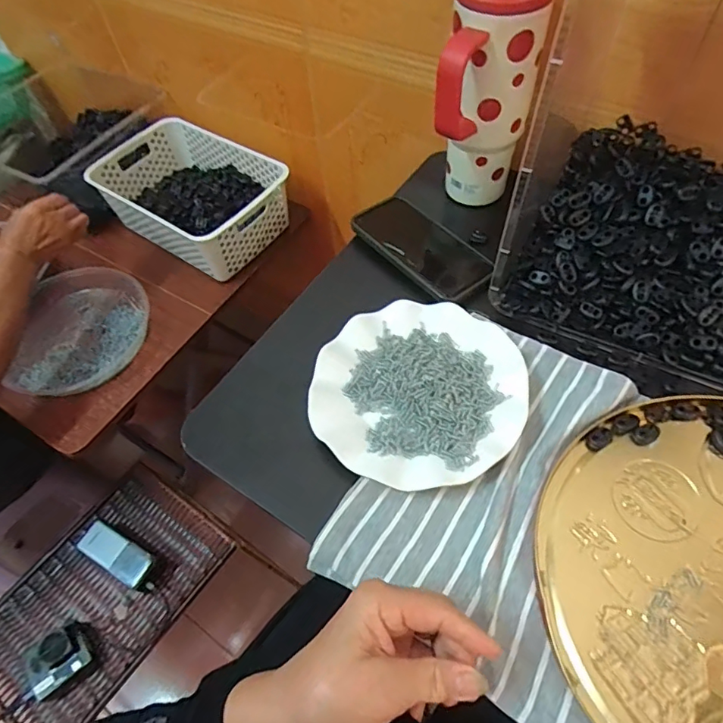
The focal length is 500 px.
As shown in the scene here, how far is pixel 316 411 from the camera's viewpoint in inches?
17.11

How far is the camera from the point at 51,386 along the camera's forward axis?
0.765 meters

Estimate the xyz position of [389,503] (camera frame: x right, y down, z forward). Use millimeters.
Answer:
(23, 115, 404)

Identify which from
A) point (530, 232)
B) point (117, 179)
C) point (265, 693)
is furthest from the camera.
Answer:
point (117, 179)

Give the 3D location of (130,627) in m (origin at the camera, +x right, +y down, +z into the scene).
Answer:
(-0.355, 0.410, 0.769)

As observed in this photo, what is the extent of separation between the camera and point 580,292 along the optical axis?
0.469 meters

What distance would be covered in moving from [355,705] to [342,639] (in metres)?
0.031

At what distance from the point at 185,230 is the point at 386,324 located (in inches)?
20.07

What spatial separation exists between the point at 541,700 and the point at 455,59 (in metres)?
0.492

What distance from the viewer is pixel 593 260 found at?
463mm

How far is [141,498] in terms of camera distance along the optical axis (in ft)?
2.872

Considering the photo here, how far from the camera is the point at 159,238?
824 mm

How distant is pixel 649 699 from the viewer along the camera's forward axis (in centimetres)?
32.2

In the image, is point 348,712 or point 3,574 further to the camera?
point 3,574

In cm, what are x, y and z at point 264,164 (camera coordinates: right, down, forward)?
(-16.5, -33.5, 85.3)

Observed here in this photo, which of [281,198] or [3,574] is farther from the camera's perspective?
[3,574]

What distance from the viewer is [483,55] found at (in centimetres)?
45.2

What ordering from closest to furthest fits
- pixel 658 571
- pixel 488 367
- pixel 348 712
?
pixel 348 712 → pixel 658 571 → pixel 488 367

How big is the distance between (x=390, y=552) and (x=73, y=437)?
0.550 m

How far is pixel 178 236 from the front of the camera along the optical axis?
793mm

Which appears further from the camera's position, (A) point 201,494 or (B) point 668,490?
(A) point 201,494

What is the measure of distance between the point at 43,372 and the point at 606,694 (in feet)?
2.649

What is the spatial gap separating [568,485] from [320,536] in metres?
0.201
